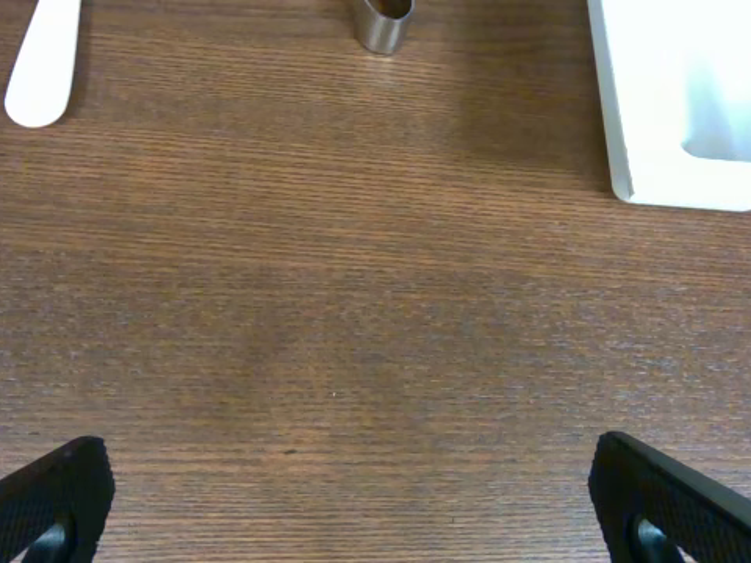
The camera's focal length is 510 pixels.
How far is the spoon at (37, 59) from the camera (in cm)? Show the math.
Real size: about 2.2 cm
Edges: (17, 54), (72, 68)
Size in pixels = sqrt((72 - 17)^2 + (68 - 54)^2) = 57 px
Depth = focal length * real size / size in pixels = 510 * 2.2 / 57 = 19.7 cm
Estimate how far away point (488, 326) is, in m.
0.183
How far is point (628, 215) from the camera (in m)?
0.201
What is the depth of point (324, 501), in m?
0.162
